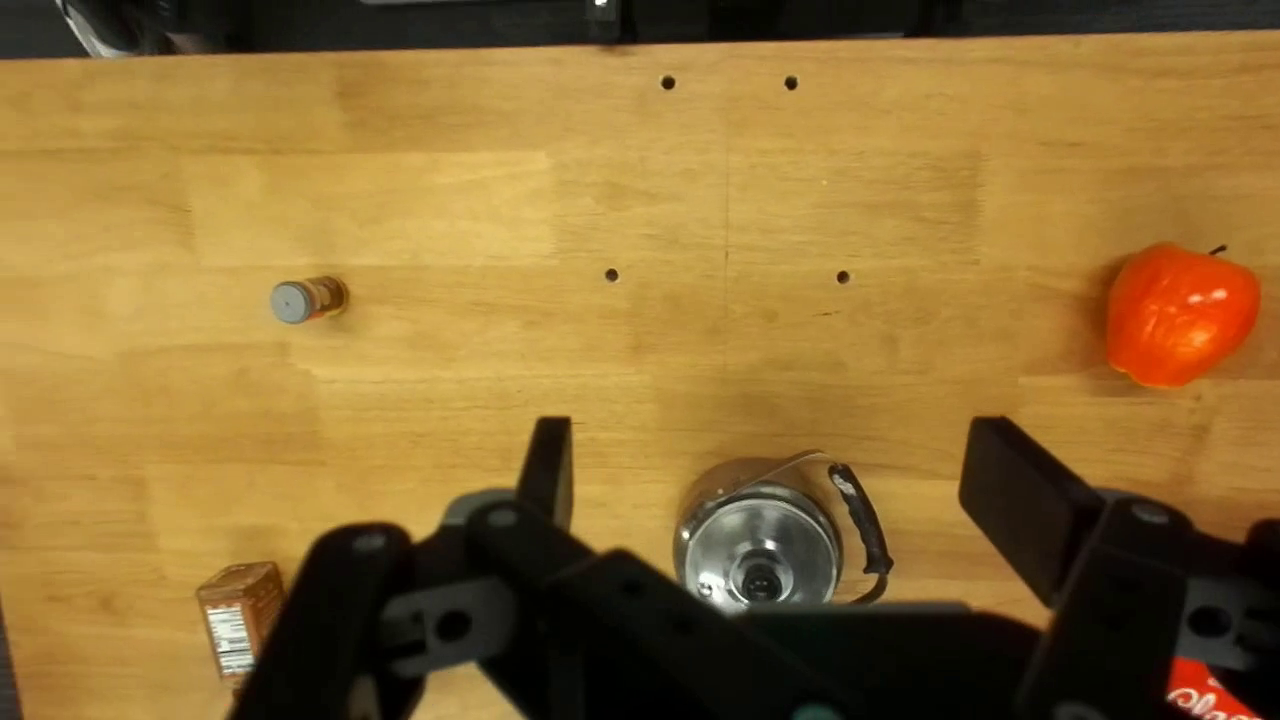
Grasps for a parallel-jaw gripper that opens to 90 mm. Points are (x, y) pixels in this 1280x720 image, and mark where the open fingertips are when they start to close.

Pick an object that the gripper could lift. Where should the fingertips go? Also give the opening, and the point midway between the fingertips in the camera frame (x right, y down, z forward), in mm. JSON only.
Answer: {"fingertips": [[304, 263], [324, 331]], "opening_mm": 48, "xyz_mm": [-227, -46, 508]}

